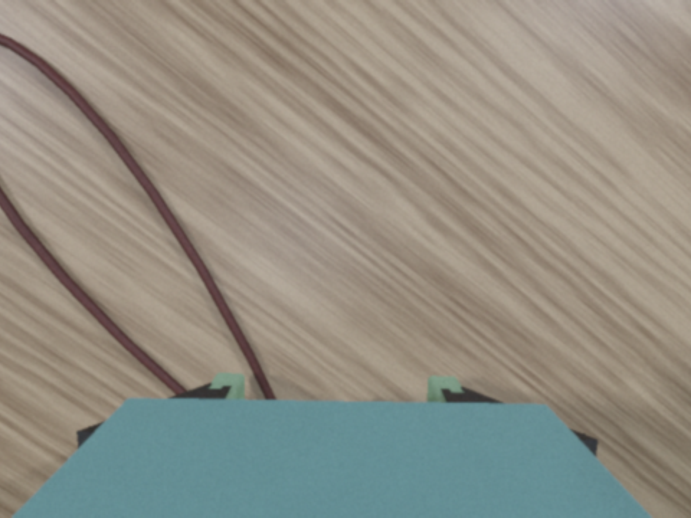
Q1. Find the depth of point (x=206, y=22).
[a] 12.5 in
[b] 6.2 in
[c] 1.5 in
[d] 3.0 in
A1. b

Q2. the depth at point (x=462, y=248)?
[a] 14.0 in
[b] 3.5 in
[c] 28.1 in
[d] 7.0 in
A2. d

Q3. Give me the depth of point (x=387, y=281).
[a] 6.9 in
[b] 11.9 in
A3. a

